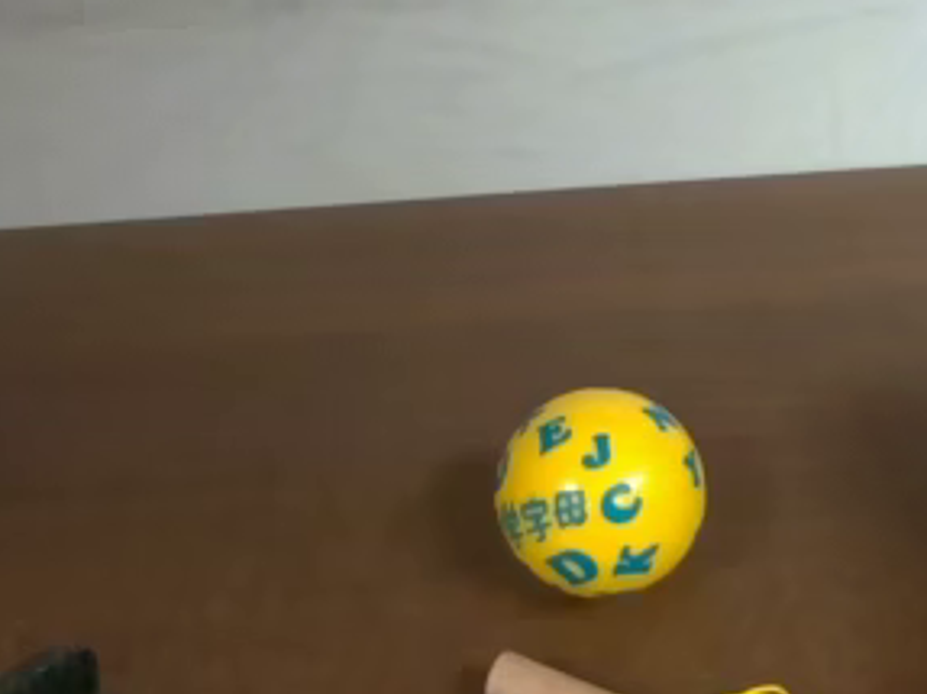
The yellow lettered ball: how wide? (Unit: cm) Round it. roughly 6 cm
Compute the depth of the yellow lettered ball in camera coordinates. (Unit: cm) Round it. roughly 32 cm
